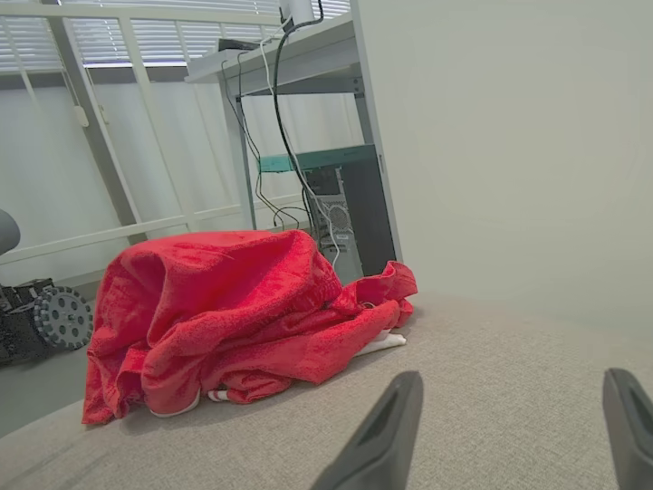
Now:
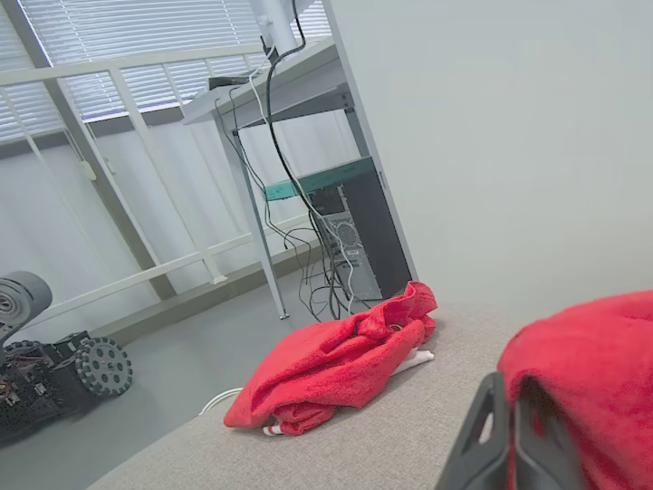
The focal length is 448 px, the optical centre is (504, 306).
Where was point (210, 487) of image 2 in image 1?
[138, 447]
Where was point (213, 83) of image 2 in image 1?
[222, 45]
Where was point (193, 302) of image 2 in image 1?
hidden
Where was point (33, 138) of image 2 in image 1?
[28, 74]
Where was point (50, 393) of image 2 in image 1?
[1, 337]
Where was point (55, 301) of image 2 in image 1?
[24, 243]
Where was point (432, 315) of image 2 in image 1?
[411, 300]
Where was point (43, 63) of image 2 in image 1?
[50, 0]
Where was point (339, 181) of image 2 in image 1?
[338, 163]
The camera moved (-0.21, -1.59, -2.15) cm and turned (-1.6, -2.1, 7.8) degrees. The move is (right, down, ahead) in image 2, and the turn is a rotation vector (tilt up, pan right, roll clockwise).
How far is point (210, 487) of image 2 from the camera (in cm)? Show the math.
Match in image 1: (138, 447)
Lens distortion: too large to triangulate
Estimated depth ≈ 32.1 cm
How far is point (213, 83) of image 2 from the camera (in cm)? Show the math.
Match in image 1: (222, 45)
Lens distortion: too large to triangulate
Estimated depth ≈ 115.3 cm
